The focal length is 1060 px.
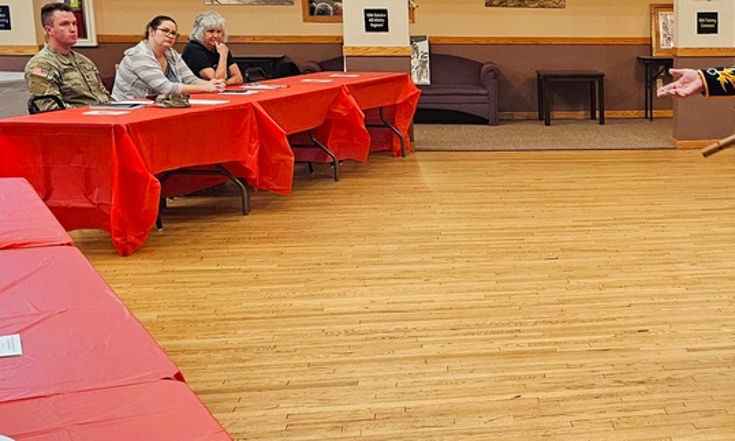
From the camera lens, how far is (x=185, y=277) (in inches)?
213

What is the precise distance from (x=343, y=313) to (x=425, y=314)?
36 cm

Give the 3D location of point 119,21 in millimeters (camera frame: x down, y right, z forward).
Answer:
(-2348, -2904, 12931)

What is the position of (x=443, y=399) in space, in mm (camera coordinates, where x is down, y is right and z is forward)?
(608, 258, 3591)

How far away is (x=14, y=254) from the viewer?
3158mm

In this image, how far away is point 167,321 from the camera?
4.66 meters

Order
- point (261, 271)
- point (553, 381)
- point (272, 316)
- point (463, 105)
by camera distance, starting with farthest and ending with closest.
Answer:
point (463, 105), point (261, 271), point (272, 316), point (553, 381)

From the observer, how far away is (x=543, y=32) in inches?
518

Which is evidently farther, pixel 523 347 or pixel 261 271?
pixel 261 271

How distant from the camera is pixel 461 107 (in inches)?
491

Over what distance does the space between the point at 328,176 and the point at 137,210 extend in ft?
9.62

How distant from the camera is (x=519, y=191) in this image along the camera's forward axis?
7811mm

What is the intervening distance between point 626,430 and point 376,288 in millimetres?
2014

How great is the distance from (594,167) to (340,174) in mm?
2204

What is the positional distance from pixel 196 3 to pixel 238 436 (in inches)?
404

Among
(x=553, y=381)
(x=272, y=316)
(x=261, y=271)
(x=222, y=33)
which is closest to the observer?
(x=553, y=381)

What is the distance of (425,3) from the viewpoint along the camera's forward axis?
13104 mm

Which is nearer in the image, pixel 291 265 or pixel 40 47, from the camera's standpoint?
pixel 291 265

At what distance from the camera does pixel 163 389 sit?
198 centimetres

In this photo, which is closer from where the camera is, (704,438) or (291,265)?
(704,438)

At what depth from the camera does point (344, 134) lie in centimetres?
876

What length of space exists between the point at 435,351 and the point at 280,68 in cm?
857

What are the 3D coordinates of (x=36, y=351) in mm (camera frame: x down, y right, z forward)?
(269, -672, 2236)
